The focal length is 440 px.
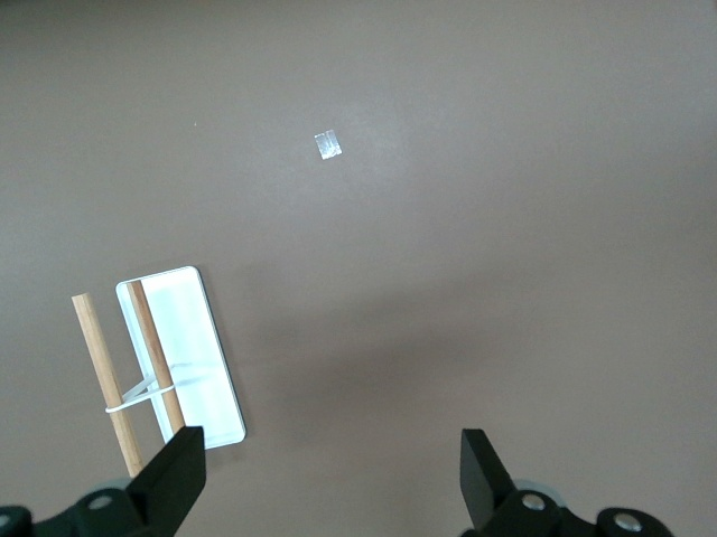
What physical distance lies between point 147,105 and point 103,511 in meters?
0.53

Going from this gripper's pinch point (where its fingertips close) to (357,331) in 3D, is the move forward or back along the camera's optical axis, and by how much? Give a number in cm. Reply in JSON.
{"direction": "forward", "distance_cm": 38.8}

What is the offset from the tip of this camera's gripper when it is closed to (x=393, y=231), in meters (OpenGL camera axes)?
(0.049, 0.114, -0.370)

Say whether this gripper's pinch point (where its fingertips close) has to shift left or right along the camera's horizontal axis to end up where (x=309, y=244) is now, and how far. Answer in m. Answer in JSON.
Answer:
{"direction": "left", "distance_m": 0.054}

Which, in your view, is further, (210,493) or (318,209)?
(210,493)

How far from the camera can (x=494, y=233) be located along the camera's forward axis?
534 millimetres

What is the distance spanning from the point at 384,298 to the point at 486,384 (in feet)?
0.57

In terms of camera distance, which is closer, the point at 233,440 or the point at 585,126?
the point at 585,126

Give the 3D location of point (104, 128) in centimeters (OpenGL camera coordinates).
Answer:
(-31.0, 17.6, -51.9)

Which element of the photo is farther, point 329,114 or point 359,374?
point 359,374

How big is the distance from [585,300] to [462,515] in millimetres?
332

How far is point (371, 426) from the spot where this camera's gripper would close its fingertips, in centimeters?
42.9

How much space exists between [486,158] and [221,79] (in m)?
0.33

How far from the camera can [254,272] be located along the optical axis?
21.34 inches

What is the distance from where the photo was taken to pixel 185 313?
547 millimetres

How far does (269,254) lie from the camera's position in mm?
539

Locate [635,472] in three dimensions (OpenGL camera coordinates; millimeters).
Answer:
(367, -268, -577)

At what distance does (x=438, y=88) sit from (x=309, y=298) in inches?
11.67

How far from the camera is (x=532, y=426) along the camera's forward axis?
0.57 metres

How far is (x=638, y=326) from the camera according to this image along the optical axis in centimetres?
54.9

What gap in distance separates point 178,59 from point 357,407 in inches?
18.93

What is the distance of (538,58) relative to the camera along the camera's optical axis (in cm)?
50.6

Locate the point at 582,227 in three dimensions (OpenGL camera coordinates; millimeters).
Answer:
(271, 56, -533)

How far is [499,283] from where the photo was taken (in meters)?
0.54

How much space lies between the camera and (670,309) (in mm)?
546
